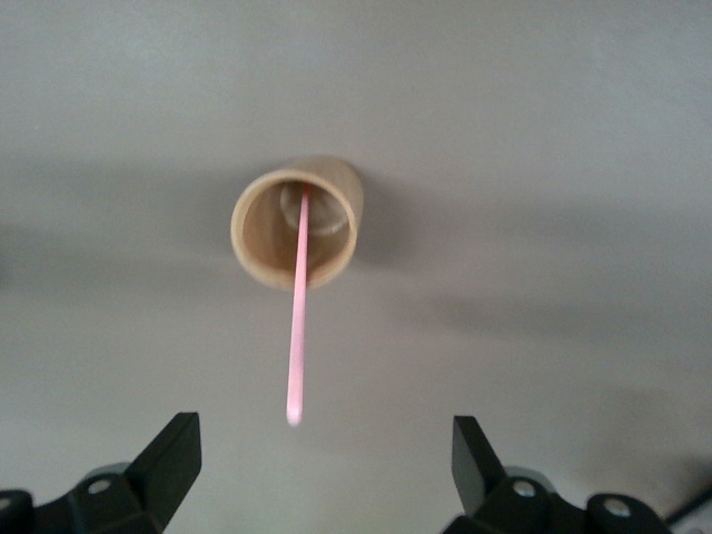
**Question:** Locate a chopstick and estimate the distance from the camera (cm).
**Answer:** x=297, y=323, 26cm

